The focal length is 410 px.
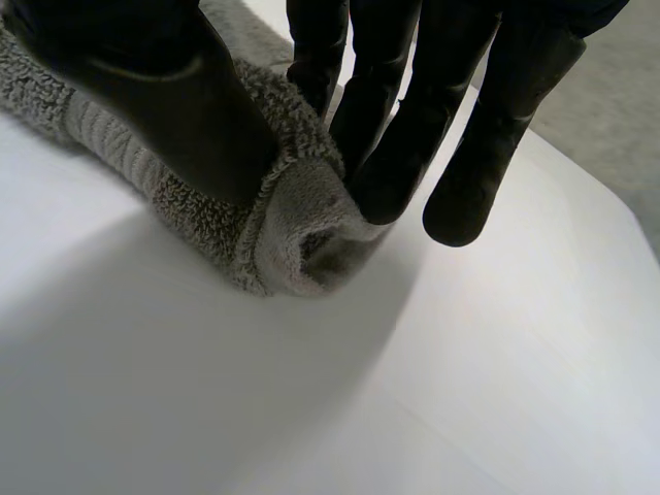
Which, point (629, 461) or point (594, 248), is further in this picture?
point (594, 248)

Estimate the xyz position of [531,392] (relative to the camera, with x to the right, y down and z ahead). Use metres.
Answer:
(0.095, 0.069, 0.187)

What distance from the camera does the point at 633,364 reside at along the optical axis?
0.805ft

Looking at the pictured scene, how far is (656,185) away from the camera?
534mm

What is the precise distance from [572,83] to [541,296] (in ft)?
1.35

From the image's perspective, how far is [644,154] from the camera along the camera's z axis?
1.717ft

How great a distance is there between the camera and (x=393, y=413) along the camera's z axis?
0.481 feet

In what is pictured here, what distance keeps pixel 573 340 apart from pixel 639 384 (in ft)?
0.17

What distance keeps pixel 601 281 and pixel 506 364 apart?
0.16 m

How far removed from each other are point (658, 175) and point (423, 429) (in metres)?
0.57

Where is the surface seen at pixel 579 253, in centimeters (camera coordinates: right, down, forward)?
(19.4, 0.7, 30.9)

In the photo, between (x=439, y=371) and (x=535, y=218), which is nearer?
(x=439, y=371)

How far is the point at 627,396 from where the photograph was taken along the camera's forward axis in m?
0.22

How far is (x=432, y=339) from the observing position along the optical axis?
177mm

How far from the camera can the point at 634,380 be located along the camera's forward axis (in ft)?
0.77

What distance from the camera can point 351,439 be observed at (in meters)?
0.14

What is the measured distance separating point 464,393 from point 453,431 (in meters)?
0.02

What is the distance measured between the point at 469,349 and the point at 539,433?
0.05 m

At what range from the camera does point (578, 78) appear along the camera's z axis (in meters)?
0.51

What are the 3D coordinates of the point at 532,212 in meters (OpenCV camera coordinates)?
(0.165, -0.025, 0.323)

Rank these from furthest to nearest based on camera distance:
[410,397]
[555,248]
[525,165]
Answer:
[525,165], [555,248], [410,397]

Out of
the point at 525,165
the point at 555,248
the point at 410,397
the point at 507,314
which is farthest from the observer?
the point at 525,165

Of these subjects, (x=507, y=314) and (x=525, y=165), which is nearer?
(x=507, y=314)
